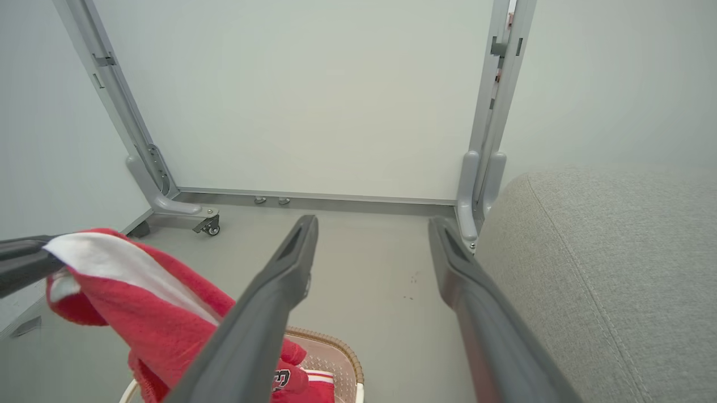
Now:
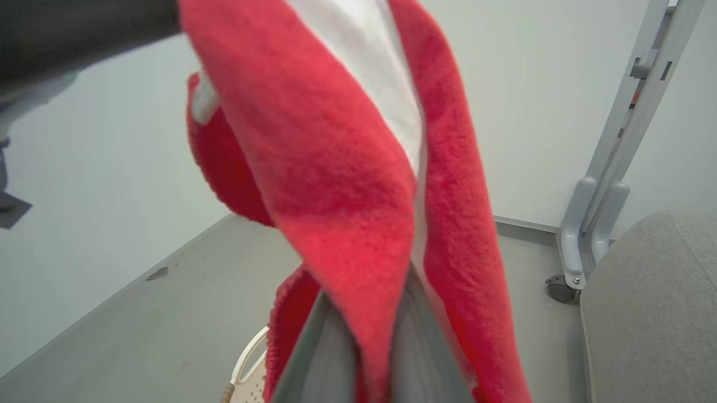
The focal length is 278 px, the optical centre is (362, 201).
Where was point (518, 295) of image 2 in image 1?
[426, 268]
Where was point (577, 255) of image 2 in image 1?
[471, 222]
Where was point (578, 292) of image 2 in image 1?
[473, 255]
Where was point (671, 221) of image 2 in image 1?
[528, 181]
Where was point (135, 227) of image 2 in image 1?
out of view
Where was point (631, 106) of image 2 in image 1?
[496, 79]
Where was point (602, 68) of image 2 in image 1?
[467, 48]
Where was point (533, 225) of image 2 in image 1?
[434, 201]
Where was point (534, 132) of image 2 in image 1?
[419, 114]
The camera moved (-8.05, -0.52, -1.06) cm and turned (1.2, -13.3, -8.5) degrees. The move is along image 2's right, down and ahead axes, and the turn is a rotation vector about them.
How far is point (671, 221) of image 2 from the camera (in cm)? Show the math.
Match in image 1: (528, 181)
Lens distortion: too large to triangulate
Estimated depth: about 36.3 cm
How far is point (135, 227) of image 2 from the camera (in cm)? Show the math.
Match in image 1: out of view, so can't triangulate
Estimated depth: about 61.3 cm
